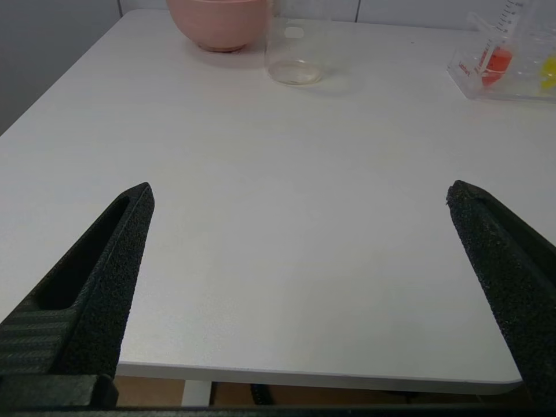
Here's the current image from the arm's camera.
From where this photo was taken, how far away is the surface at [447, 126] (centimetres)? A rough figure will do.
I'd estimate 40 centimetres.

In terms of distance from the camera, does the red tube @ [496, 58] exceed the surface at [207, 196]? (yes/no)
yes

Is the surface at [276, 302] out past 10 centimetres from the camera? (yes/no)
yes

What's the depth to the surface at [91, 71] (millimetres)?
The depth is 453 millimetres.

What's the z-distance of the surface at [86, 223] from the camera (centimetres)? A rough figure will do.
About 28 centimetres from the camera.

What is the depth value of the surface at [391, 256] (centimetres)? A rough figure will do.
Its depth is about 27 centimetres.

